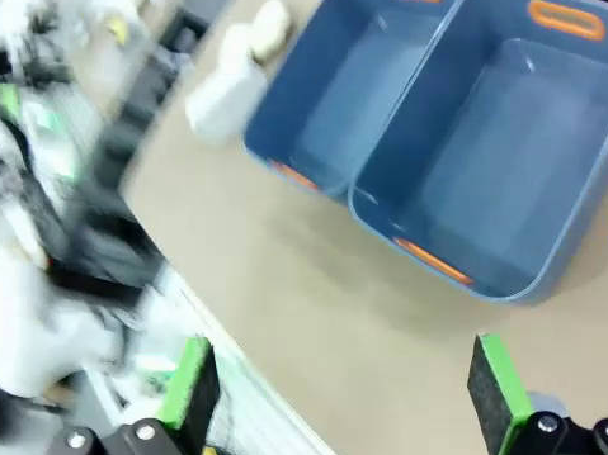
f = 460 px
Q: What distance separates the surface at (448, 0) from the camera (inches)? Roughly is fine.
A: 19 inches.
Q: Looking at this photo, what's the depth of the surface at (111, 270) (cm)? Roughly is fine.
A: 200 centimeters.
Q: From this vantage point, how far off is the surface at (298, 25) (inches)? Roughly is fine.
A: 28 inches.
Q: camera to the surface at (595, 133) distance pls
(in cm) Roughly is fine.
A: 37 centimeters.
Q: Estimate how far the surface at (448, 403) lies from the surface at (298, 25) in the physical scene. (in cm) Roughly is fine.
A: 62 centimeters.
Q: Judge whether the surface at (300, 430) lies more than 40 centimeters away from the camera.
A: Yes.
